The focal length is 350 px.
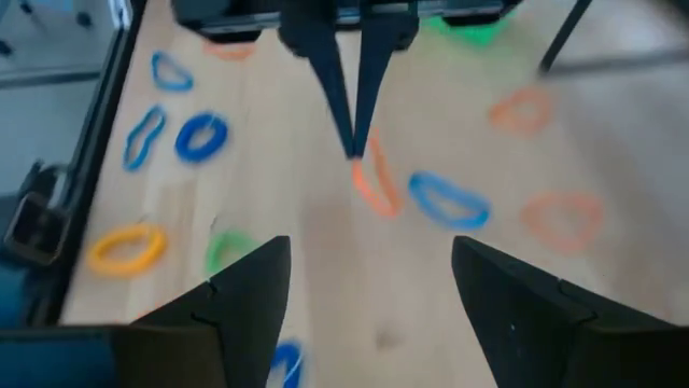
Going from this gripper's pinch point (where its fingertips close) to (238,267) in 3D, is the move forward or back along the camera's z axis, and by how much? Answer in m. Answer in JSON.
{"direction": "back", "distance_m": 0.029}

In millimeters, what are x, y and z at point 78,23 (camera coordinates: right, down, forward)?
(-1398, -890, 1828)

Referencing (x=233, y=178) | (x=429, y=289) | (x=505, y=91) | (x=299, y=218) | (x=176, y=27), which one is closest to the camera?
(x=429, y=289)

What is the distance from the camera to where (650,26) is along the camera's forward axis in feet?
1.485

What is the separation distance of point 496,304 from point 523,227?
252 mm

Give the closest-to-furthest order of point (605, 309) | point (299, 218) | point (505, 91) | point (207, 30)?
point (605, 309) → point (207, 30) → point (299, 218) → point (505, 91)

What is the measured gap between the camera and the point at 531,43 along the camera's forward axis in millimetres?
438

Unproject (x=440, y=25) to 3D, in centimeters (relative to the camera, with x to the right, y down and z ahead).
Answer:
(12.5, -21.5, 44.9)

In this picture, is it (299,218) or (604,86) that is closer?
(299,218)

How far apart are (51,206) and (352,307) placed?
0.256 meters

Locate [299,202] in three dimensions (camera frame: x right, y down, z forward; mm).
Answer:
(-40, 9, 319)

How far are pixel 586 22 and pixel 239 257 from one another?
523 millimetres

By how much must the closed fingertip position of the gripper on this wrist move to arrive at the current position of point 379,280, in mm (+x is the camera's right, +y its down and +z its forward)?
(18, 52, 171)

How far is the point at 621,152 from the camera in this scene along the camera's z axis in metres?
0.347

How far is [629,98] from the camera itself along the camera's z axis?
0.386 metres

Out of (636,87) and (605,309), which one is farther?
(636,87)

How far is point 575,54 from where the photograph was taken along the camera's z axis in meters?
0.426

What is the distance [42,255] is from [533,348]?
1.083ft

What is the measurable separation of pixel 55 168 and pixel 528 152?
1.453ft

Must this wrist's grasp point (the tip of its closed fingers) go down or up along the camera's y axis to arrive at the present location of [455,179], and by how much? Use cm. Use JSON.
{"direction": "up", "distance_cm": 3.1}

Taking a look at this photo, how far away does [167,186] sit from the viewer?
328mm

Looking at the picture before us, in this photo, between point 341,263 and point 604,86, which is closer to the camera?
point 341,263

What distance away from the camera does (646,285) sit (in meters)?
0.277

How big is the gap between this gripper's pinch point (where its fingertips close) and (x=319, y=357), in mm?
175

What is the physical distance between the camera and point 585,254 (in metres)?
0.290

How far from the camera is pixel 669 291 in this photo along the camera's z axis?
0.274 m

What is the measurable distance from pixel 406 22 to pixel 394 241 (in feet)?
0.581
